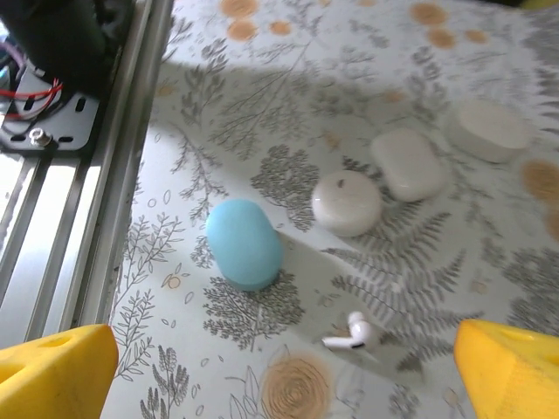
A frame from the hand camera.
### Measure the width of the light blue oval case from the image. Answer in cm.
Maybe 4.1 centimeters.

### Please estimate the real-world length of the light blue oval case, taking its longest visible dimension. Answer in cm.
That's around 5.9 centimeters.

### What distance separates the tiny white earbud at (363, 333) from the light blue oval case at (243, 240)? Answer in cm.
It comes to 9.0 centimeters.

